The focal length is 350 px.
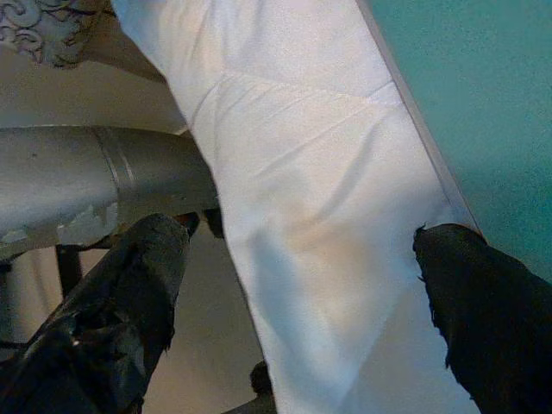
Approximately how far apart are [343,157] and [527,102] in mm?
55

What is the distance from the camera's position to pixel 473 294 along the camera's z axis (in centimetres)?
7.5

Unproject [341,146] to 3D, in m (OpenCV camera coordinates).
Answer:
(0.024, -0.021, 0.127)

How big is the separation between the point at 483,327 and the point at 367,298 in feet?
0.162

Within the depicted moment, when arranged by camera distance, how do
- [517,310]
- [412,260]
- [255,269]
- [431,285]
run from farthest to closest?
[255,269], [412,260], [431,285], [517,310]

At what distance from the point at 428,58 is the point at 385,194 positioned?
0.043m

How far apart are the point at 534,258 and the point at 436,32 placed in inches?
2.71

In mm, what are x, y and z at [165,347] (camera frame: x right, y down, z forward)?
(-25, 33, 80)

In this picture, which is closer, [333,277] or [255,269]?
[333,277]

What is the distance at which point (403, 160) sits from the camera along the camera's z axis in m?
0.116

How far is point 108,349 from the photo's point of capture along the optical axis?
0.061 m

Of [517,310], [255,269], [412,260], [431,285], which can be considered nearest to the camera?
[517,310]

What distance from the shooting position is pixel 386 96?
0.122 metres

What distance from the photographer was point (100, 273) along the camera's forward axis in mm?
70

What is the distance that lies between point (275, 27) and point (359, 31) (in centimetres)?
3.5

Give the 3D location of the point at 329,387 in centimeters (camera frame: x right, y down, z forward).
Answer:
(1.8, 6.4, 12.2)

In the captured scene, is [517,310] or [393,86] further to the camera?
[393,86]

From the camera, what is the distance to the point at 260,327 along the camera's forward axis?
150 mm

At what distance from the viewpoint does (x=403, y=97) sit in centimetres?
11.4

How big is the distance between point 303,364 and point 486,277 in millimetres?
80

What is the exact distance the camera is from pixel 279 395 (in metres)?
0.140

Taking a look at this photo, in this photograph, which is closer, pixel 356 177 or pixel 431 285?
pixel 431 285

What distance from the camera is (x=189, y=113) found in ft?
0.648
